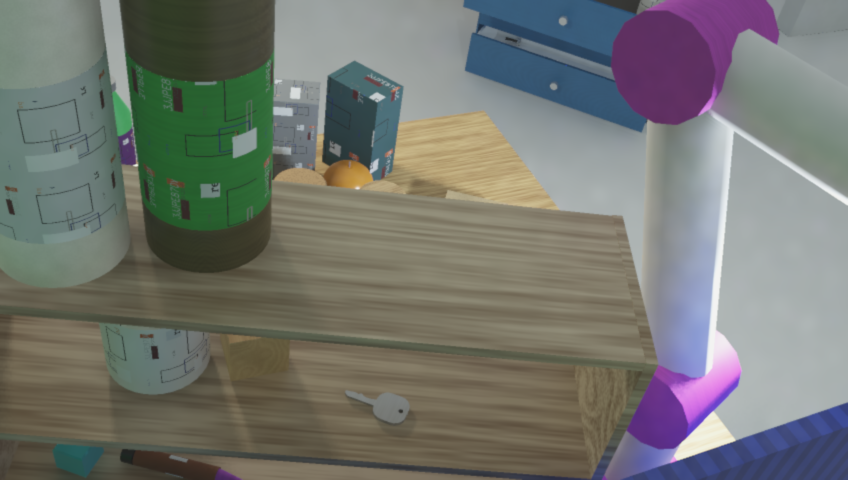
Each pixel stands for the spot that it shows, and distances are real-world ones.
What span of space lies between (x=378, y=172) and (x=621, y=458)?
611 millimetres

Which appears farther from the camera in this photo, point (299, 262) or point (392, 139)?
point (392, 139)

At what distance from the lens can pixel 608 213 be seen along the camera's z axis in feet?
8.402

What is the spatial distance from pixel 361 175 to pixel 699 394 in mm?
616

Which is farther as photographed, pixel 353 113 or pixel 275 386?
pixel 353 113

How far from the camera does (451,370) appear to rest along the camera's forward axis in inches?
29.74

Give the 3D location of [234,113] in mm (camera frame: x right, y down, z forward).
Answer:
(-113, -75, 522)

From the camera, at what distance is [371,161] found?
52.93 inches

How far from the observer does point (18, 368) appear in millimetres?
699

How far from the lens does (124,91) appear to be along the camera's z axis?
105.65 inches

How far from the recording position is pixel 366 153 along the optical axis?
134.0 centimetres

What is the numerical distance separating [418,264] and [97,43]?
263 millimetres

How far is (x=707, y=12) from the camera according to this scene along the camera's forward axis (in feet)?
2.260

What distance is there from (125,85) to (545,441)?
2.327 metres

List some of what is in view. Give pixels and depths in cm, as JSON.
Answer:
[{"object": "key", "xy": [384, 407], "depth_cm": 71.4}, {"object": "box", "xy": [361, 118], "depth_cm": 130.8}]

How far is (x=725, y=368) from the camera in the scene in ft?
2.943

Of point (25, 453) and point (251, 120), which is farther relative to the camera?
point (25, 453)

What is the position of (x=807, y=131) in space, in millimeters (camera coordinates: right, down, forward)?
(288, -82, 661)
